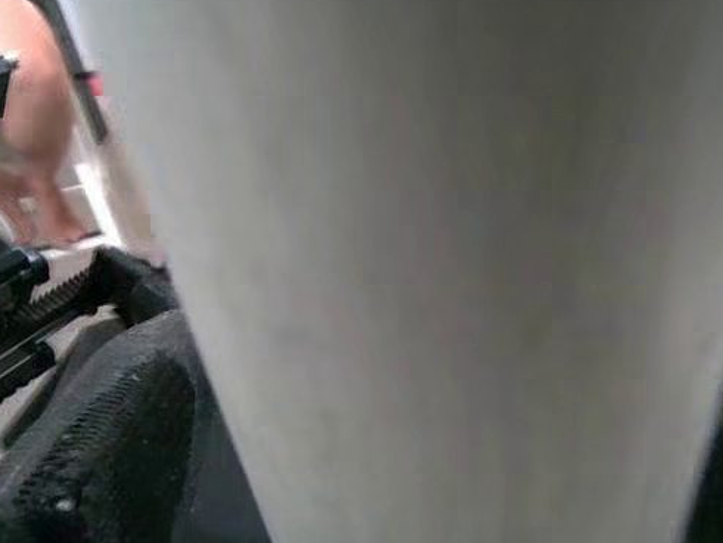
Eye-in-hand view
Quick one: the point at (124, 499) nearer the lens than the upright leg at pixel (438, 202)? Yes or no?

No

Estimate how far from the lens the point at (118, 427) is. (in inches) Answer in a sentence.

Measured from the camera, the point at (118, 427) is 2.6 in away.

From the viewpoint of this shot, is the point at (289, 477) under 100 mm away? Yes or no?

Yes

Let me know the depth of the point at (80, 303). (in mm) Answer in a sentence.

The point at (80, 303) sits 218 mm from the camera.

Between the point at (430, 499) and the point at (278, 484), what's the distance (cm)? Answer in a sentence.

The actual distance between the point at (430, 499) and the point at (278, 484) is close to 1.8 cm.

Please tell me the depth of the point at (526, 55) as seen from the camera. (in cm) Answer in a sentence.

From where the picture was taken, the point at (526, 55) is about 4.0 cm away.

